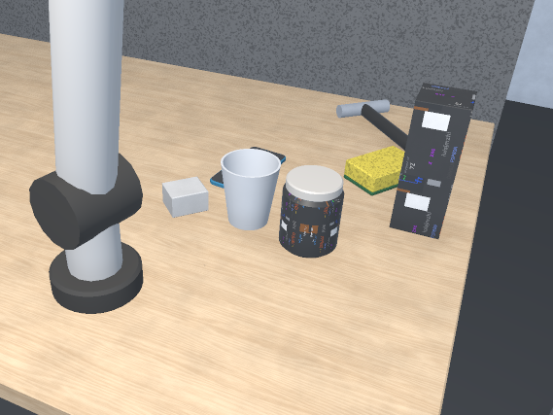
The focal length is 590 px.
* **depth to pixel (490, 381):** 1.675 metres
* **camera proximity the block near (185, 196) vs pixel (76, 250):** pixel (76, 250)
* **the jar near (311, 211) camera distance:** 0.775 metres
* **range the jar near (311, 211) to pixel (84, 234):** 0.295 metres
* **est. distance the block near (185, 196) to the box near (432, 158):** 0.354 metres
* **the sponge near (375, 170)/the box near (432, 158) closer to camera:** the box
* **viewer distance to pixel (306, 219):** 0.783 metres
